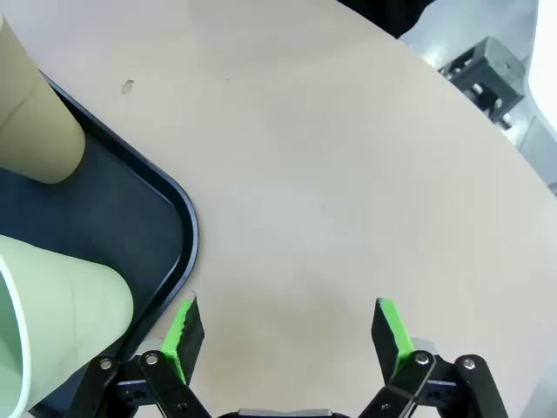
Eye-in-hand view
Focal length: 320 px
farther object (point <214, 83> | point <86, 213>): point <214, 83>
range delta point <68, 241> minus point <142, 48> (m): -0.039
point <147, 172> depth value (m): 0.240
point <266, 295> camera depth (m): 0.248
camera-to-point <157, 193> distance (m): 0.245
